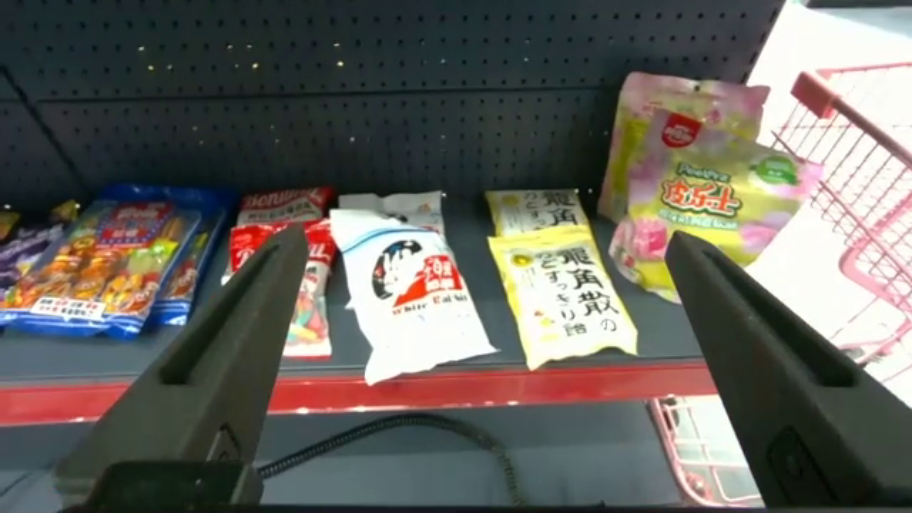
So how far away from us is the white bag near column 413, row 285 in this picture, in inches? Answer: 18.8 inches.
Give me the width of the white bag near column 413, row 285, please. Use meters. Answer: 0.117 meters.
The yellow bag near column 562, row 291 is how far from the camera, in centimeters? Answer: 50.7 centimeters.
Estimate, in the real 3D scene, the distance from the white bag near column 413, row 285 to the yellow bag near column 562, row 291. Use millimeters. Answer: 161 millimeters.
